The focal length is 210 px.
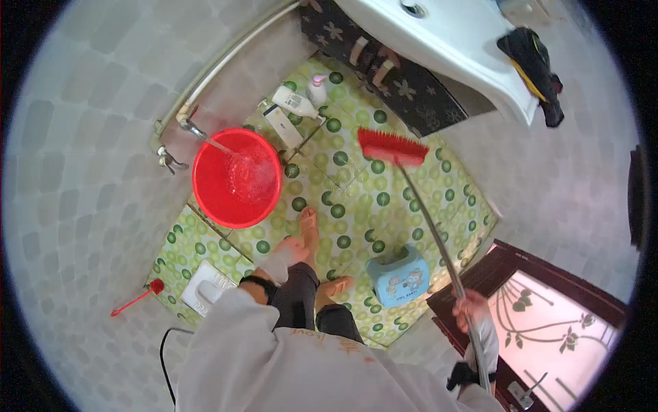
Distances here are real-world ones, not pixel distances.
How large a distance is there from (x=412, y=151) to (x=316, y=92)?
0.59 metres

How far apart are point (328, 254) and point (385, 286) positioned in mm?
346

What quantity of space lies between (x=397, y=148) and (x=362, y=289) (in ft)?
2.65

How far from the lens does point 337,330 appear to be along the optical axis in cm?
67.4

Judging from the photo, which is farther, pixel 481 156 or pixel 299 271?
pixel 481 156

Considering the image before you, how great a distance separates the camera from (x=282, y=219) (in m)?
1.05

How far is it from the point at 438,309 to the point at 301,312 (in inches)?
35.84

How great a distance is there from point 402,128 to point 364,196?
41.4 centimetres

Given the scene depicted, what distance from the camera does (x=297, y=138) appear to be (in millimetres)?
971

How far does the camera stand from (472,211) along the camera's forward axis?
1110 mm

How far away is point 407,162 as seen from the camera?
3.417 ft

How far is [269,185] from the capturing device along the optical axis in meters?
0.97

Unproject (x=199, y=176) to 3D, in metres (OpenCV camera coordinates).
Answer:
(-0.637, -0.119, 0.928)

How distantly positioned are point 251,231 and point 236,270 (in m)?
0.25

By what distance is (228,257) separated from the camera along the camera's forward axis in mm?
1047

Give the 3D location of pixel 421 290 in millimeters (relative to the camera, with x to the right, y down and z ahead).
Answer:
(536, 494, 987)

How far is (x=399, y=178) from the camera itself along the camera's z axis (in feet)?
3.40

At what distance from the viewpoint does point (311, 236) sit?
1010 millimetres

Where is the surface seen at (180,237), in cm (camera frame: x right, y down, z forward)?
(-84.4, 22.3, 101.3)

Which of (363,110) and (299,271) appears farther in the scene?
(363,110)

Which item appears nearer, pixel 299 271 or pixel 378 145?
pixel 299 271
